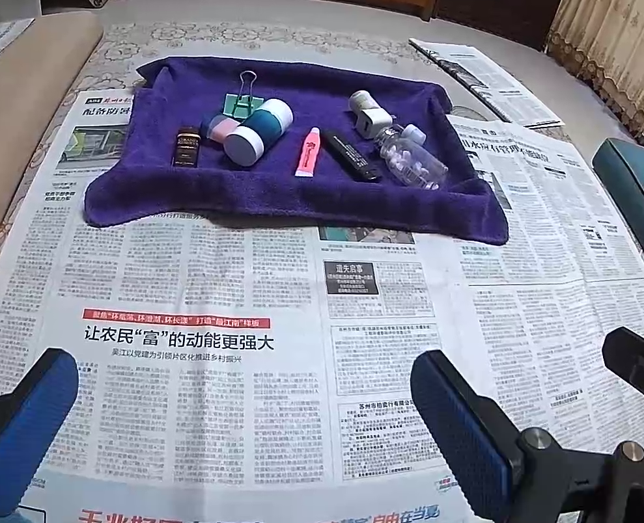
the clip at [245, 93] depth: 43.2 cm.
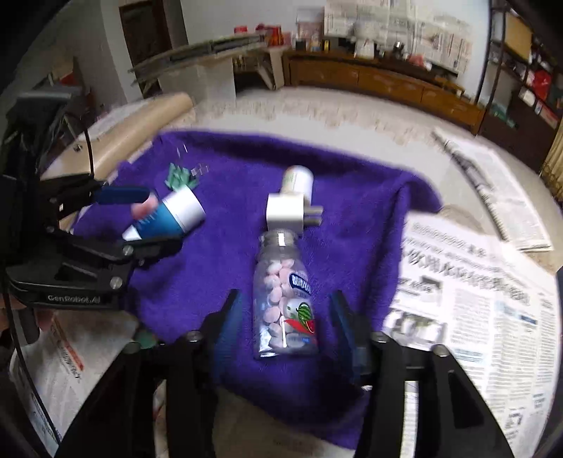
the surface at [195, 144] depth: 26.0 cm.
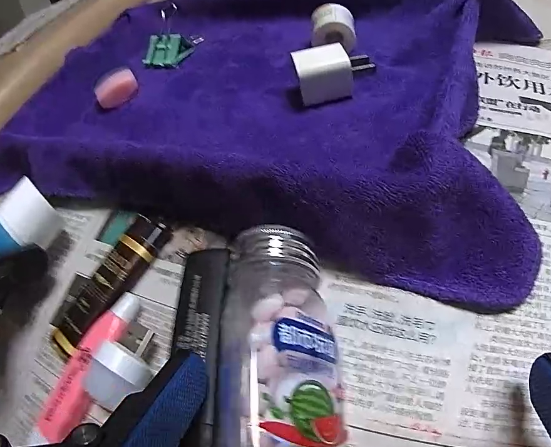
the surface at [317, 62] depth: 18.8 cm.
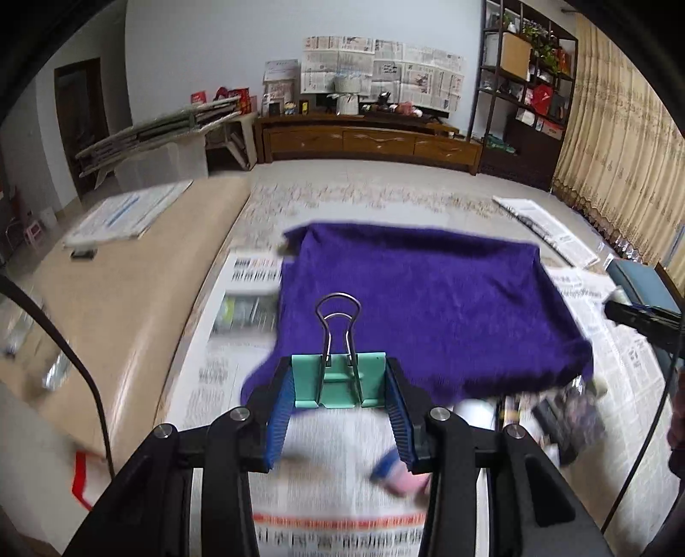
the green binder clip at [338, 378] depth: 11.0 cm.
